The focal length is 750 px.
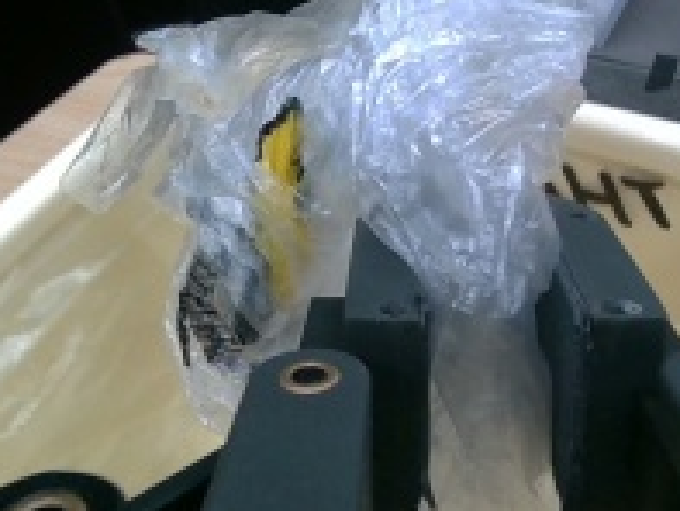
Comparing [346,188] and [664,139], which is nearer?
[346,188]

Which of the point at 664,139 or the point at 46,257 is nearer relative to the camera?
the point at 664,139

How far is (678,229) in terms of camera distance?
170mm

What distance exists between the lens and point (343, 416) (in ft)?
0.215

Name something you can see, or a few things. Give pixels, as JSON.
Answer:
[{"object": "crumpled clear plastic bag", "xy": [443, 126]}]

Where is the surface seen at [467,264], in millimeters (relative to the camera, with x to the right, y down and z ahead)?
(15, 1, 85)

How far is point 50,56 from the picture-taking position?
1357 mm

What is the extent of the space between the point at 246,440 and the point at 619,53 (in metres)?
1.727

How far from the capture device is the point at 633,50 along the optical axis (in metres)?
1.608

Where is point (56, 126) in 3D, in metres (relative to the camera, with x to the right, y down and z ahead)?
(-0.166, -0.077, 0.458)

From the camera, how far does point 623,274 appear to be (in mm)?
80

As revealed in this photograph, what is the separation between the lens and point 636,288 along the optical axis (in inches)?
3.04

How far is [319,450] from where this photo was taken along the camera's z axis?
0.062 meters

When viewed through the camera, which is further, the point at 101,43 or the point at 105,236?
the point at 101,43

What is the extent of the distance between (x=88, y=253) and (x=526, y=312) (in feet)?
0.449

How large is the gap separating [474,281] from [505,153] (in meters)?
0.016

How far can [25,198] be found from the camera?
0.580 ft

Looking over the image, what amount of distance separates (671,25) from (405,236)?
1.822m
